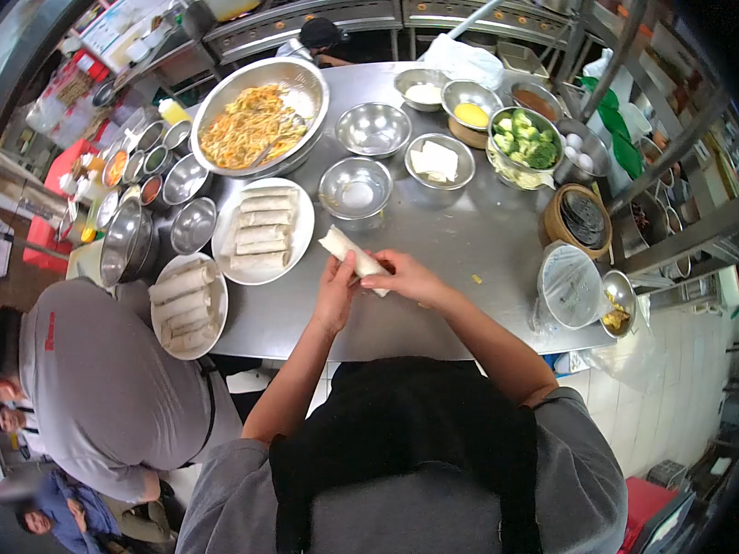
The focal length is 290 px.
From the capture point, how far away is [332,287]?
44.3 cm

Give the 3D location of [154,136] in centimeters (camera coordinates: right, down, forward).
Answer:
(-77.9, -54.6, 73.6)

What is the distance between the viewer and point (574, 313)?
0.47 metres

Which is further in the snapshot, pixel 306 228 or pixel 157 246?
pixel 157 246

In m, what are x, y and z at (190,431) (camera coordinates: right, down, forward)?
(-0.403, 0.355, 0.486)

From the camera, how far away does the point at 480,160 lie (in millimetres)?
648

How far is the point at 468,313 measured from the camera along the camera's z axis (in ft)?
1.30

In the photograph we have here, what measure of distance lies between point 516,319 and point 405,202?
34.7cm

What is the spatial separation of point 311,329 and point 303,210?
287 millimetres

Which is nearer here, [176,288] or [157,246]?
[176,288]

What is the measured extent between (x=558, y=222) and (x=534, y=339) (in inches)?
10.12

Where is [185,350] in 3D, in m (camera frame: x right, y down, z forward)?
(-0.417, 0.167, 0.535)

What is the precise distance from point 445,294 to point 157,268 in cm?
75.8

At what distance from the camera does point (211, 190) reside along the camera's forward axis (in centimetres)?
64.9

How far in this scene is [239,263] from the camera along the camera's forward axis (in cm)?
56.9

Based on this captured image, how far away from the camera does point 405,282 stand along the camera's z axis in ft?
1.43

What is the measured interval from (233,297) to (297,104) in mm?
502

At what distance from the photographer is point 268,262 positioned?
56.7 cm

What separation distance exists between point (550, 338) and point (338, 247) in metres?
0.51

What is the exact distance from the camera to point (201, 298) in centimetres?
52.2
